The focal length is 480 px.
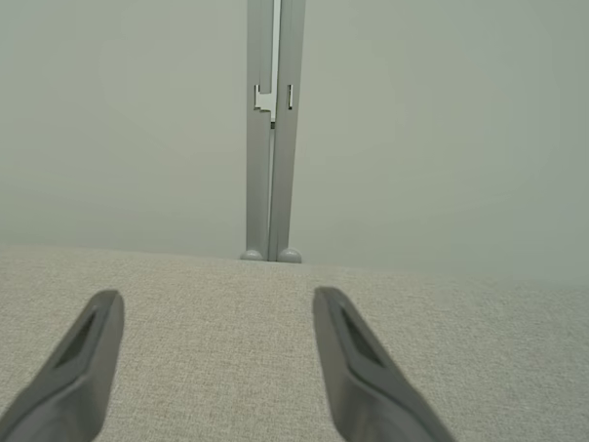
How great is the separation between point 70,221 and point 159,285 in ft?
1.318

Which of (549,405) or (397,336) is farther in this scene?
(397,336)

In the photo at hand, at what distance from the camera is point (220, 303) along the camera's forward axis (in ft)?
1.189

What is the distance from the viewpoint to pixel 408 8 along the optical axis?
62.1 centimetres

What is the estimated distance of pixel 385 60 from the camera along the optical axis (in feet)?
2.112

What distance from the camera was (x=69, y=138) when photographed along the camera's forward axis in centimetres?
65.7

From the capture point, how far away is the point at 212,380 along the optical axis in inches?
10.96

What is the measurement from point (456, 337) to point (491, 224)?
1.325 ft

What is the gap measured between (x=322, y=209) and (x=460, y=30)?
0.895 ft

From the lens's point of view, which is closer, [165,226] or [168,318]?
[168,318]

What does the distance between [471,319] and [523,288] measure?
0.088 m

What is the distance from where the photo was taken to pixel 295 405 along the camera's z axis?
0.876 ft

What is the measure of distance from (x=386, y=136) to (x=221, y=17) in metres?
0.262

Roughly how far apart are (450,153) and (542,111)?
0.111 m

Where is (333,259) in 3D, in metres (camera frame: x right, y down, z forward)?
(0.058, 0.059, 0.751)

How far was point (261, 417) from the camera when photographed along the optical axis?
0.837 feet

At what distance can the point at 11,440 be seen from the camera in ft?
0.204

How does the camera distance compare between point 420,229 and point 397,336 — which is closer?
point 397,336

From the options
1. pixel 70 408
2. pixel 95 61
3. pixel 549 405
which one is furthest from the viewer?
pixel 95 61

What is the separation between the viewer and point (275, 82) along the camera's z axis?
25.80 inches

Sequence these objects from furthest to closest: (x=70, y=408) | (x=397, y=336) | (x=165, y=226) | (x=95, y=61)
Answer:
1. (x=165, y=226)
2. (x=95, y=61)
3. (x=397, y=336)
4. (x=70, y=408)

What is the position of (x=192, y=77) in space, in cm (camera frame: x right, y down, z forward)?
(-13.4, -18.9, 63.8)

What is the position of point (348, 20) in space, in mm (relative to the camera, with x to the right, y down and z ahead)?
(62, -242, 628)
